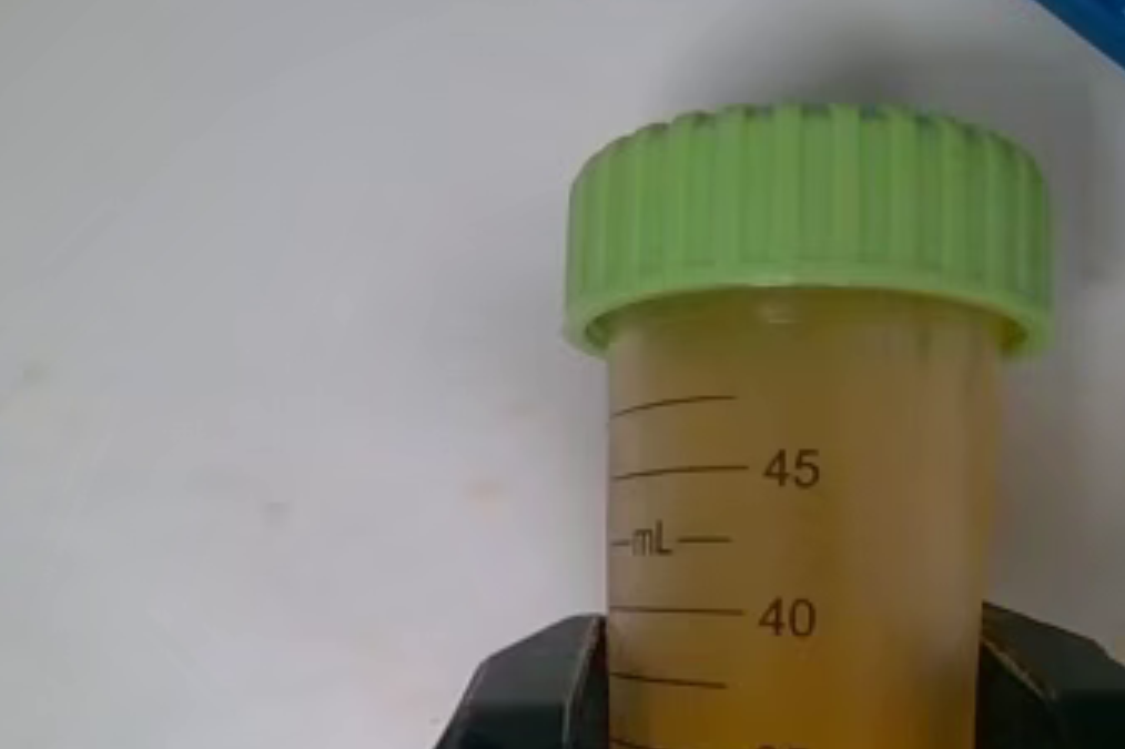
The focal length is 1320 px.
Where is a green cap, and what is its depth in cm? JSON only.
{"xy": [747, 198], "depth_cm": 8.1}
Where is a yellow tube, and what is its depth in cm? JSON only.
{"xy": [800, 431], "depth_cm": 8.3}
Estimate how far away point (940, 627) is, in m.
0.086
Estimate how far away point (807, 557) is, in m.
0.084
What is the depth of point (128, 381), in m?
0.127
